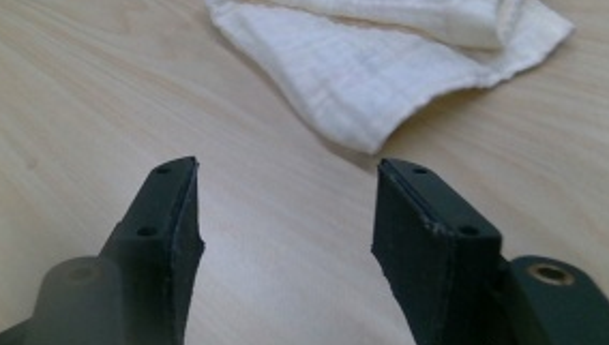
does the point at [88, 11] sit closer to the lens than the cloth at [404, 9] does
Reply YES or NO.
NO.
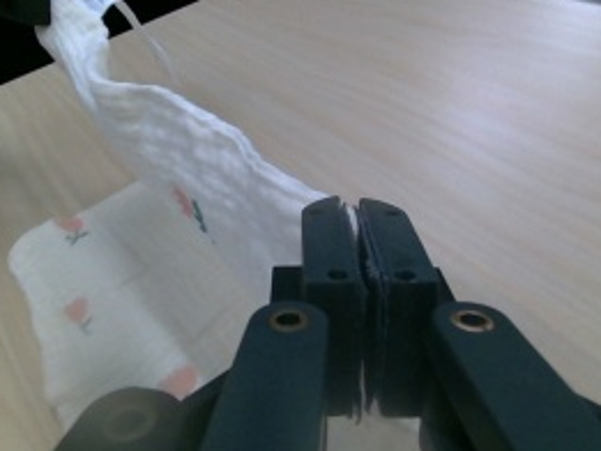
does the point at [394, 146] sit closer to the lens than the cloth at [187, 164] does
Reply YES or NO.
NO.
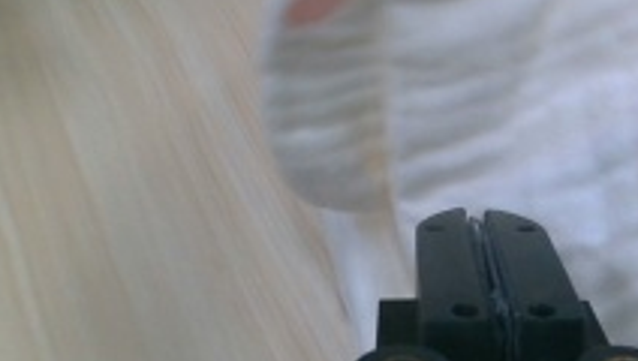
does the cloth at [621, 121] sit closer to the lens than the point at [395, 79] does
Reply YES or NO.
YES.
